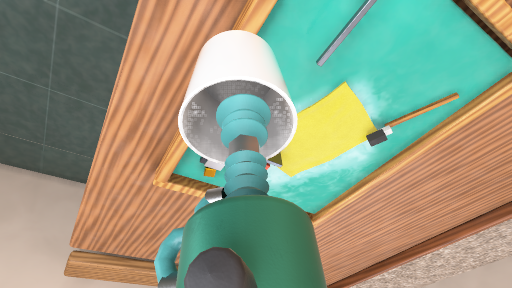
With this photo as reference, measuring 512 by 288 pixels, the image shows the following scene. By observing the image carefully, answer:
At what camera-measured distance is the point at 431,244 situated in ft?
3.748

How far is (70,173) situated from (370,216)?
1843mm

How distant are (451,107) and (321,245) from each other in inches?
29.87

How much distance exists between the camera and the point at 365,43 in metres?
0.478

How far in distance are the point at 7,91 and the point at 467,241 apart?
2.268 m

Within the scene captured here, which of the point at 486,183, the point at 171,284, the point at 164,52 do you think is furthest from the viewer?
the point at 486,183

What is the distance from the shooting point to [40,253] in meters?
1.534

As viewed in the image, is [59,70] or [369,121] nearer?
[369,121]

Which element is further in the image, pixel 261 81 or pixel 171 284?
pixel 261 81

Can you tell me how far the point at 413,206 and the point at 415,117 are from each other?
481 mm

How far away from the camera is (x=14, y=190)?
1.658m

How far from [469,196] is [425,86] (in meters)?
0.611

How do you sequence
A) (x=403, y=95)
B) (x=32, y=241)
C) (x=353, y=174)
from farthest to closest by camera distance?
(x=32, y=241) → (x=353, y=174) → (x=403, y=95)

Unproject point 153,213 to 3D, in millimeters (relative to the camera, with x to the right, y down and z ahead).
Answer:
(-333, 225, 887)

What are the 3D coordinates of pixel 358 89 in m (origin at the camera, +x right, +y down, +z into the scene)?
(0.205, -0.109, 0.548)

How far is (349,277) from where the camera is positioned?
1.431 meters

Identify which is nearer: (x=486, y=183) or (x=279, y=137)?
(x=279, y=137)

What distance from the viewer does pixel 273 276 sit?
0.058m

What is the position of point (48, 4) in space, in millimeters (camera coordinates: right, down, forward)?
(-820, -552, 1081)

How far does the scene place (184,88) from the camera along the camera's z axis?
1.820ft

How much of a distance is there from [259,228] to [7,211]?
2113 mm

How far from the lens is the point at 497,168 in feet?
2.690

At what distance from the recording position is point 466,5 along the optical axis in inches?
18.46
